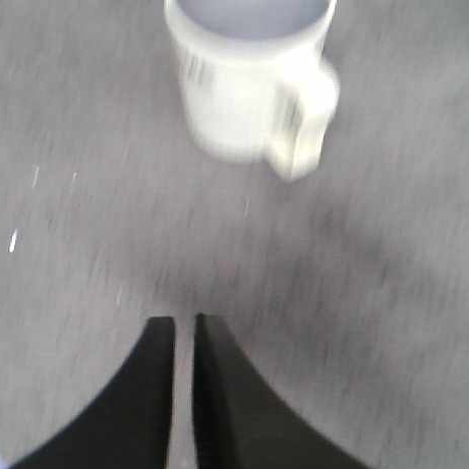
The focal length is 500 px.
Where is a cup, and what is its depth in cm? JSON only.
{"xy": [259, 89], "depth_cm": 26.3}
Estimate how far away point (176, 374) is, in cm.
9.8
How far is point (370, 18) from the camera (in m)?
0.362
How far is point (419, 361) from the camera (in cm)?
26.3
